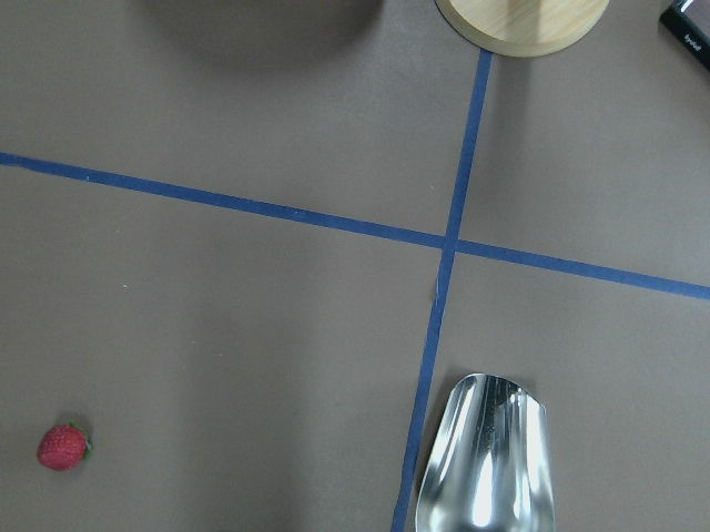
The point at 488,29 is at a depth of 403 millimeters.
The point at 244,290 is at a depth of 399 millimeters.
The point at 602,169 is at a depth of 410 millimeters.
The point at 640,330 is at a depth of 404 millimeters.
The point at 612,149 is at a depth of 411 millimeters.
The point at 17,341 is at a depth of 394 millimeters.
